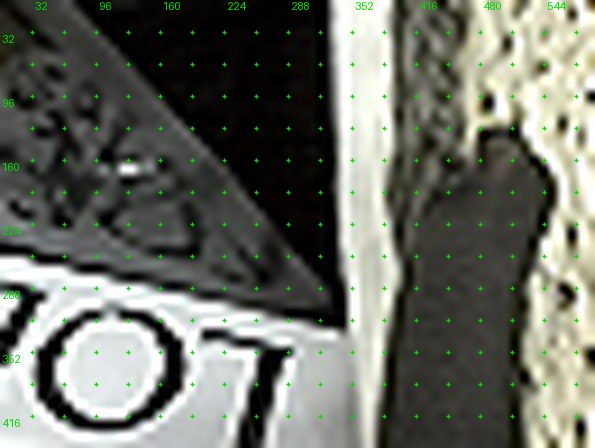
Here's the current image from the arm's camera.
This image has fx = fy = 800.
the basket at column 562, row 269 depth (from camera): 19.4 centimeters
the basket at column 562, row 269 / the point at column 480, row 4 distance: 7.2 centimeters
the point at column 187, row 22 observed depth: 16.5 centimeters
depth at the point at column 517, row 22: 17.6 centimeters
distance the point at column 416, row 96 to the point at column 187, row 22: 5.8 centimeters
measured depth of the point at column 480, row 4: 15.0 centimeters
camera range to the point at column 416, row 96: 13.1 centimeters
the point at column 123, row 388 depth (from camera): 14.5 centimeters
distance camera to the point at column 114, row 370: 14.7 centimeters
